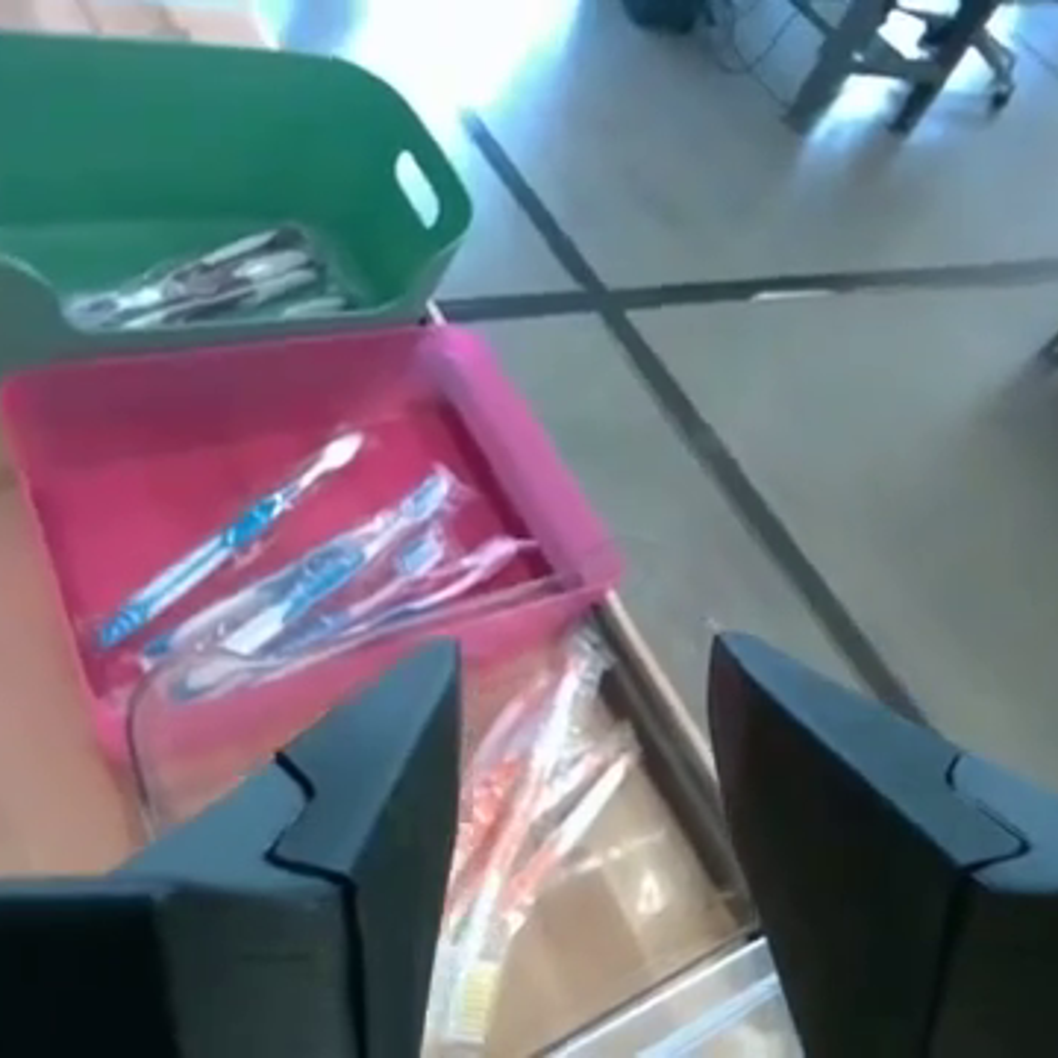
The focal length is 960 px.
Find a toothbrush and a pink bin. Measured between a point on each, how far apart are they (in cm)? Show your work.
Toothbrush: at (204, 559), depth ≈ 46.6 cm
Pink bin: at (157, 439), depth ≈ 50.0 cm
Gap in the image plane ≈ 7.1 cm
Depth gap = 50.0 − 46.6 = 3.4 cm
Distance = √(gap in the image plane² + depth gap²) = √(7.1² + 3.4²) = 7.9 cm
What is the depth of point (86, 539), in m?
0.464
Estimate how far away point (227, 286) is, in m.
0.586
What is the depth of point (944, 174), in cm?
340.4
